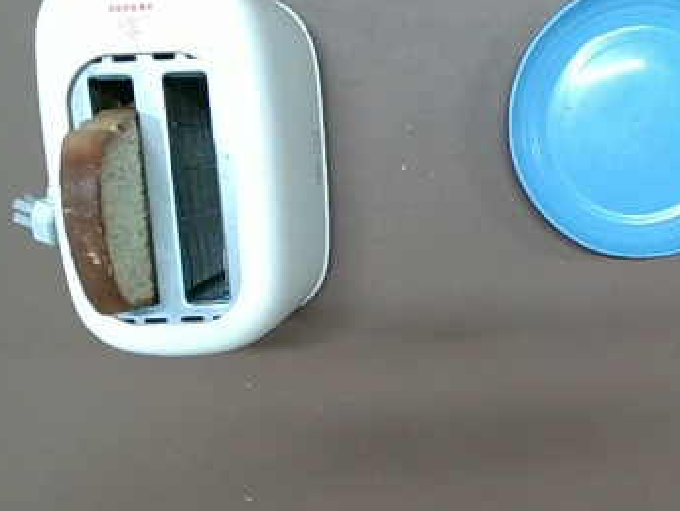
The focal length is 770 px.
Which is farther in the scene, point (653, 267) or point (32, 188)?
point (32, 188)

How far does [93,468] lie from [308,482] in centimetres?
18.1

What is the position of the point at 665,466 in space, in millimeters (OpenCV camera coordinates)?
(265, 173, 585)

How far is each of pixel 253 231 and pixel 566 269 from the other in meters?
0.259

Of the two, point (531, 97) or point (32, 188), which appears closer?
point (531, 97)

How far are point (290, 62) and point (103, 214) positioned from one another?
16.1cm

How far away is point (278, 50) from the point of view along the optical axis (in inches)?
18.55

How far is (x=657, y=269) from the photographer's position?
0.564m

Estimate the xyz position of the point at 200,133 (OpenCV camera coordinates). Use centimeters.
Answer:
(-8.1, -7.1, 47.5)

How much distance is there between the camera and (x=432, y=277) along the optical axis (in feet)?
1.946

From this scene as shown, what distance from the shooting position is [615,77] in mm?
540

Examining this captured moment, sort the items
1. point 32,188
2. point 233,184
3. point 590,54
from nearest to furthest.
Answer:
point 233,184 < point 590,54 < point 32,188

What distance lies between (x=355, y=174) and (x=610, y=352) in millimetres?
242

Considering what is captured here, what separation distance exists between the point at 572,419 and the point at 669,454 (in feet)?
0.282

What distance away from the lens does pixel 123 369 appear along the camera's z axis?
0.646 meters

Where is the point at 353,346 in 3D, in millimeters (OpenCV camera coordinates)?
(12, 73, 612)

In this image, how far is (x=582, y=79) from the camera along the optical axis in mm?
544

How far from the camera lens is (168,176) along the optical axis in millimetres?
451

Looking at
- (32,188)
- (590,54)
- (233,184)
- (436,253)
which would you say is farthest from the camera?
(32,188)

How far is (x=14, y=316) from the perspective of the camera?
653 millimetres

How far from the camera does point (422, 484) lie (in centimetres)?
62.0

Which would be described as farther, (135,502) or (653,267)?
(135,502)

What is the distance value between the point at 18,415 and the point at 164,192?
0.318 m
